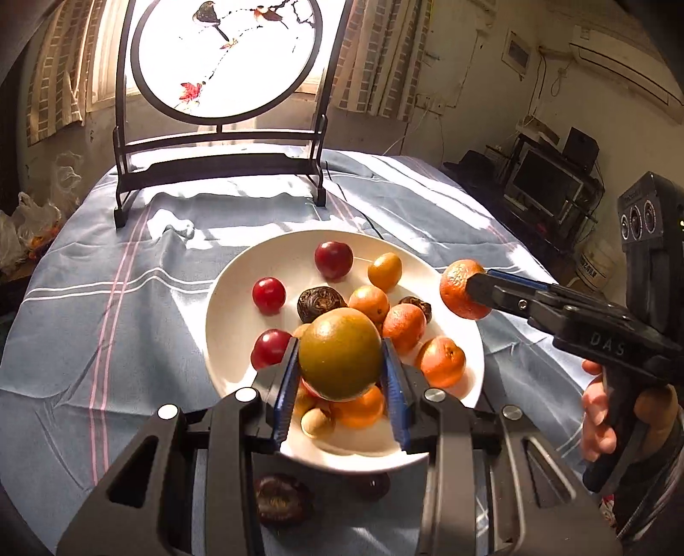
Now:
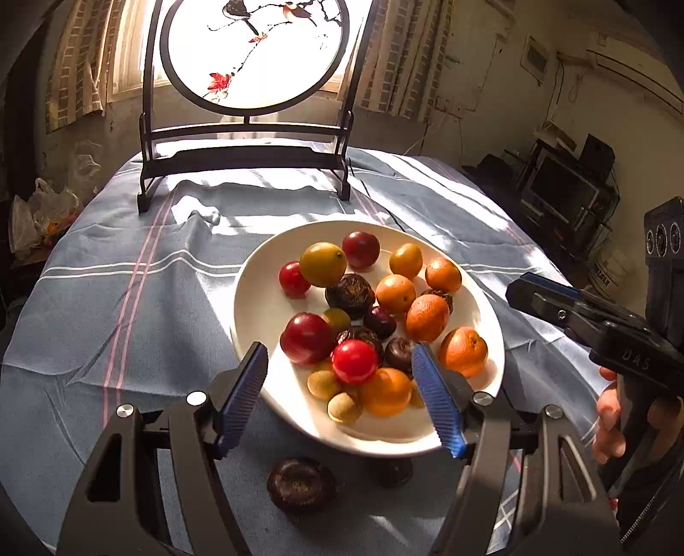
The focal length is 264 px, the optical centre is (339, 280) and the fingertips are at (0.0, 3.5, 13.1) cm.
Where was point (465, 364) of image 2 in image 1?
[441, 375]
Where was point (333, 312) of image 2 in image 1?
[304, 327]
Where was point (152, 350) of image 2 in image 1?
[132, 370]
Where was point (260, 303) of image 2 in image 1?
[233, 321]
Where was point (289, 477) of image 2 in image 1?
[267, 493]
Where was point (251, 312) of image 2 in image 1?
[223, 330]
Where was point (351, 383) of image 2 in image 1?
[322, 398]
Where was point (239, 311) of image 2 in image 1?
[211, 329]
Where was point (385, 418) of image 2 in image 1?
[359, 431]
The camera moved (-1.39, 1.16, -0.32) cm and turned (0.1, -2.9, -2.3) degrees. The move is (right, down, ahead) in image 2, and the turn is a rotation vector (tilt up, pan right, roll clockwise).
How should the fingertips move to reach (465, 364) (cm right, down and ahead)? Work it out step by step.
In image 1: (441, 375)
Lens distortion: large, but it has little effect on this depth
Without the rotation = (441, 375) rotated by (-0.1, 2.9, 2.3) degrees = (453, 382)
Shift in y = 382 - 364 = 18 px
Pixels from centre = 382 - 280 = 102 px
Depth = (focal length * move down - pixels from centre * move ahead) / shift = (264 * 1.16 - 102 * (-0.32)) / 18 = (306.24 - (-32.64)) / 18 = 338.88 / 18 = 18.8 cm
Right of the camera ~ 10.2 cm
Down from the camera ~ 6.8 cm
From the fingertips = (right, down, depth) - fingertips = (10.2, 6.8, 18.8) - (0.0, 3.5, 13.1) = (10.2, 3.3, 5.7) cm
Between the fingers? no
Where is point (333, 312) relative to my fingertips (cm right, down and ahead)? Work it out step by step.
In image 1: (304, 327)
Lens distortion: small
Without the rotation = (304, 327) rotated by (-0.1, 2.9, 2.3) degrees = (316, 326)
Shift in x = 316 - 333 = -17 px
Pixels from centre = 316 - 339 = -23 px
Depth = (focal length * move right - pixels from centre * move ahead) / shift = (264 * (-1.39) - (-23) * (-0.32)) / (-17) = (-366.96 - 7.36) / (-17) = -374.32 / (-17) = 22.0 cm
Right of the camera = (x - centre x) * depth / focal length = (333 - 339) * 22.0 / 264 = -0.5 cm
Down from the camera = (y - centre y) * depth / focal length = (312 - 280) * 22.0 / 264 = 2.7 cm
From the fingertips = (right, down, depth) - fingertips = (-0.5, 2.7, 22.0) - (0.0, 3.5, 13.1) = (-0.5, -0.8, 8.9) cm
Between the fingers? no
